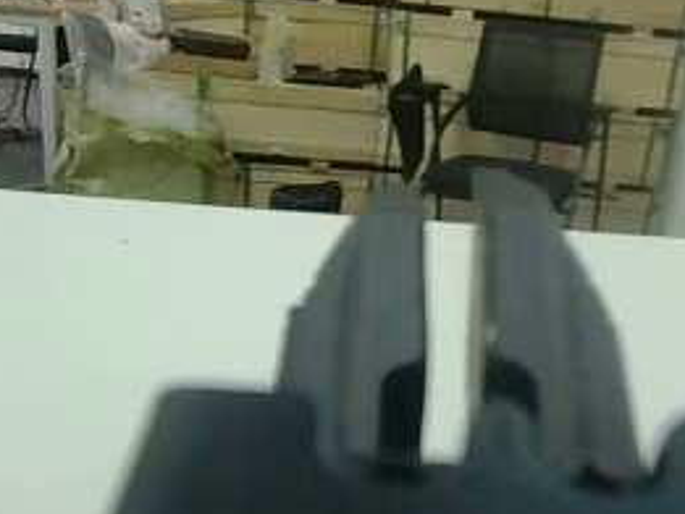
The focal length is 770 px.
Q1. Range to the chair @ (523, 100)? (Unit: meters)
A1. Roughly 2.490 m.

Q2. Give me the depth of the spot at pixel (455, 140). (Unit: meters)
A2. Roughly 2.589 m.

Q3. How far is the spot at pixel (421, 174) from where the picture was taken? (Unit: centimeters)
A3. Roughly 246.2 cm.

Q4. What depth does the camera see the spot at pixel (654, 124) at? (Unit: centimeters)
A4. Roughly 263.9 cm.

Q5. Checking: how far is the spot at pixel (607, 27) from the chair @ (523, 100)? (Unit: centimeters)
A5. Roughly 35.3 cm.

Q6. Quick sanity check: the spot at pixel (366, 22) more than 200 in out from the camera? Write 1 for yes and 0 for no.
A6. 0

